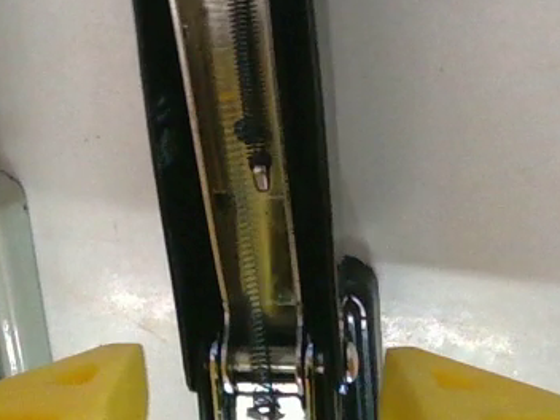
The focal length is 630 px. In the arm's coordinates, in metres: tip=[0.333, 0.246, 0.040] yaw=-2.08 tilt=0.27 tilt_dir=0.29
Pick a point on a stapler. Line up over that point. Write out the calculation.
Stapler: at (228, 88)
Spot straight below the gripper: (265, 376)
Error right in the picture ≈ -0.005 m
Error up in the picture ≈ 0.044 m
Picture right, in the arm's axes = (cos(yaw), sin(yaw)) = (cos(-2.08), sin(-2.08)) = (-0.487, -0.873)
Picture up, in the arm's axes = (-sin(yaw), cos(yaw)) = (0.873, -0.487)
Move = error right × picture right + error up × picture up = -0.005 × (-0.487, -0.873) + 0.044 × (0.873, -0.487) = (0.041, -0.017) m
Target = tip + move = (0.333, 0.246) + (0.041, -0.017) = (0.374, 0.229) m
Length of the move = √(0.041² + (-0.017)²) = 0.044 m
Already lined up (within 0.02 m)? 0.044 ≥ 0.02, so no
